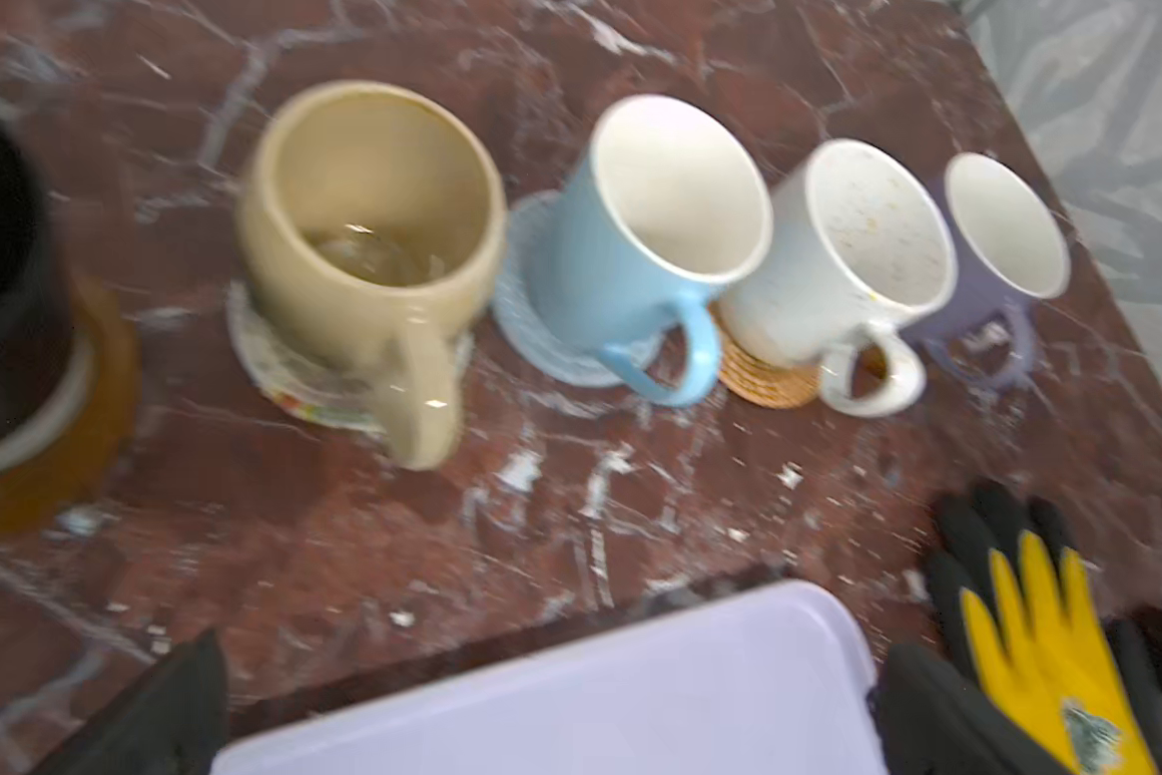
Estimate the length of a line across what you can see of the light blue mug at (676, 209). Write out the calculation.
True size ~ 11.7 cm
Edge pixels: (599, 361), (720, 125)
Size in the image = sqrt((720 - 599)**2 + (361 - 125)**2) = 265 px
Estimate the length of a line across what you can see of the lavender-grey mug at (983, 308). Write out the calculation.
True size ~ 13.9 cm
Edge pixels: (968, 383), (1013, 172)
Size in the image = sqrt((1013 - 968)**2 + (383 - 172)**2) = 216 px
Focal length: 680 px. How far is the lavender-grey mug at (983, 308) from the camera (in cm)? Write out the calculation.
Distance from the camera = focal length * true size / size in the image = 680 * 13.9 / 216 = 43.8 cm
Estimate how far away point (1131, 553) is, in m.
0.449
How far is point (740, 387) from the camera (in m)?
0.383
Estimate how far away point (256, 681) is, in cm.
24.7
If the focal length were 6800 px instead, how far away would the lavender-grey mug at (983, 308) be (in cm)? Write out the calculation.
Distance from the camera = focal length * true size / size in the image = 6800 * 13.9 / 216 = 437.6 cm
